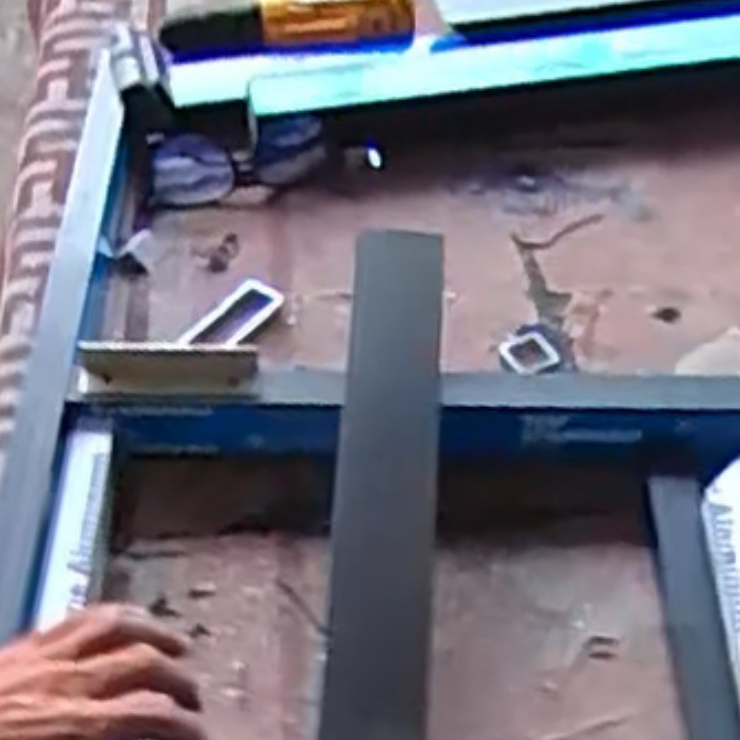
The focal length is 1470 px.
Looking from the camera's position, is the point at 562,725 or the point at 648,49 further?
the point at 648,49

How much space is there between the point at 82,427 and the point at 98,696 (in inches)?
7.63

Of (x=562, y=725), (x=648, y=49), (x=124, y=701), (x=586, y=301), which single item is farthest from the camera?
(x=648, y=49)

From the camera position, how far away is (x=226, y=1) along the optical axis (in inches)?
43.06

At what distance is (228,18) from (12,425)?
0.401 m

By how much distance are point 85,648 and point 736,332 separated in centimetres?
45.6

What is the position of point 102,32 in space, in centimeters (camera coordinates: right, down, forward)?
(-20.2, -25.5, 108.5)

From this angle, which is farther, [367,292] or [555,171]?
[555,171]

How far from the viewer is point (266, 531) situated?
0.806 m

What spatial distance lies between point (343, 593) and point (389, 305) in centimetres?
16.3

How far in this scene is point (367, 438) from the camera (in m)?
0.746

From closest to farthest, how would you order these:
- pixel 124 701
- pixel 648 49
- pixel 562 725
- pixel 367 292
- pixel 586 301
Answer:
pixel 124 701, pixel 562 725, pixel 367 292, pixel 586 301, pixel 648 49

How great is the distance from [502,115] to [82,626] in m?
0.486

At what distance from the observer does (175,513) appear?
0.820 m

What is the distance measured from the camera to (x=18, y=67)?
241.7 cm

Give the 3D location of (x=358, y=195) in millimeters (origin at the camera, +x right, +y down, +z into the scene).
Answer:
(-7, -119, 999)

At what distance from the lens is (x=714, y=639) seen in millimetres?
746

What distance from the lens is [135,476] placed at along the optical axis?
2.722ft

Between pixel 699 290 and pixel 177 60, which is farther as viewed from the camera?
pixel 177 60

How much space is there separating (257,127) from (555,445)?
1.083 ft

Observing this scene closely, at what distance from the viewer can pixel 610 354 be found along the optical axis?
890mm

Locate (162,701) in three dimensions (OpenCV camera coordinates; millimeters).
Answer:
(-91, 144, 652)

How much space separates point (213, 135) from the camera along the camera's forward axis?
1.008 m
